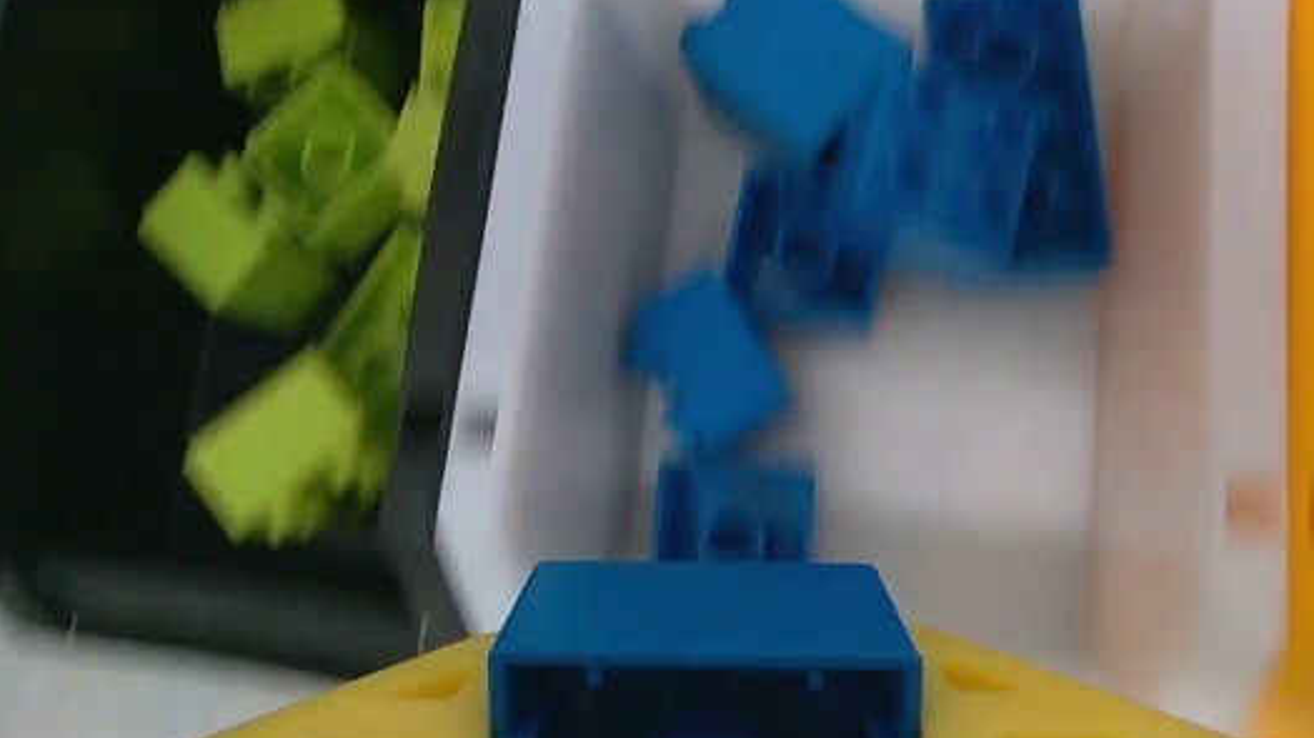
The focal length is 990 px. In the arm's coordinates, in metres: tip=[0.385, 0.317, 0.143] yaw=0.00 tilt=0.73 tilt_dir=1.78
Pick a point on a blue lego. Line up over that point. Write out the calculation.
Blue lego: at (707, 724)
Where the gripper would land: (702, 684)
Gap right in the picture ≈ 0.004 m
Gap up in the picture ≈ -0.001 m
Picture right, in the arm's axes = (cos(yaw), sin(yaw)) = (cos(0.00), sin(0.00)) = (1.000, 0.000)
Picture up, in the arm's axes = (-sin(yaw), cos(yaw)) = (0.000, 1.000)
Move = gap right · picture right + gap up · picture up = 0.004 · (1.000, 0.000) + (-0.001) · (0.000, 1.000) = (0.004, -0.001) m
Target = tip + move = (0.385, 0.317) + (0.004, -0.001) = (0.389, 0.316) m
Length of the move = √(0.004² + (-0.001)²) = 0.004 m
Already lined up (within 0.02 m)? 0.004 < 0.02, so yes
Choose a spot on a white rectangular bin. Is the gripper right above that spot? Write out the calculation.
White rectangular bin: at (1052, 459)
Where the gripper would land: (702, 684)
Gap right in the picture ≈ 0.053 m
Gap up in the picture ≈ 0.032 m
Picture right, in the arm's axes = (cos(yaw), sin(yaw)) = (cos(0.00), sin(0.00)) = (1.000, 0.000)
Picture up, in the arm's axes = (-sin(yaw), cos(yaw)) = (0.000, 1.000)
Move = gap right · picture right + gap up · picture up = 0.053 · (1.000, 0.000) + 0.032 · (0.000, 1.000) = (0.053, 0.032) m
Target = tip + move = (0.385, 0.317) + (0.053, 0.032) = (0.438, 0.349) m
Length of the move = √(0.053² + 0.032²) = 0.062 m
Lined up (within 0.02 m)? 0.062 ≥ 0.02, so no
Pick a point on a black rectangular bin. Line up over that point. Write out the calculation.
Black rectangular bin: at (61, 371)
Where the gripper would land: (702, 684)
Gap right in the picture ≈ -0.161 m
Gap up in the picture ≈ 0.054 m
Picture right, in the arm's axes = (cos(yaw), sin(yaw)) = (cos(0.00), sin(0.00)) = (1.000, 0.000)
Picture up, in the arm's axes = (-sin(yaw), cos(yaw)) = (0.000, 1.000)
Move = gap right · picture right + gap up · picture up = -0.161 · (1.000, 0.000) + 0.054 · (0.000, 1.000) = (-0.161, 0.054) m
Target = tip + move = (0.385, 0.317) + (-0.161, 0.054) = (0.224, 0.371) m
Length of the move = √((-0.161)² + 0.054²) = 0.170 m
Already lined up (within 0.02 m)? 0.170 ≥ 0.02, so no
